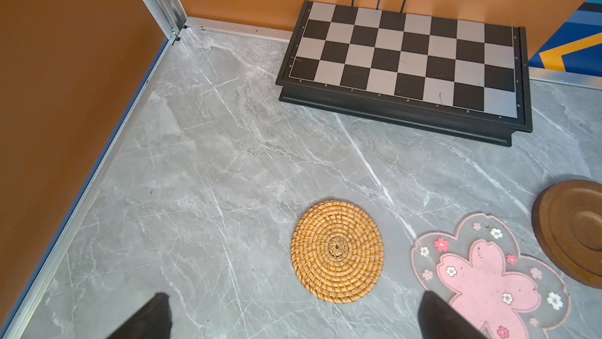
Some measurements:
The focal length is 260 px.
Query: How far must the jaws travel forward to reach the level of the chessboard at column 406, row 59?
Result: 12.2 in
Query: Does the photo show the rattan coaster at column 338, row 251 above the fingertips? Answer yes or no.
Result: yes
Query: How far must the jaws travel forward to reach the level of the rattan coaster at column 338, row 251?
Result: 6.3 in
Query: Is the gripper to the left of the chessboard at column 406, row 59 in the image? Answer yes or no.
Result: yes
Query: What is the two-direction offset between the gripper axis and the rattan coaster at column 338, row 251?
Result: right 2.1 in, then down 5.3 in
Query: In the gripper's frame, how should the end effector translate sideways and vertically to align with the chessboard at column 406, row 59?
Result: right 6.2 in, then up 1.9 in
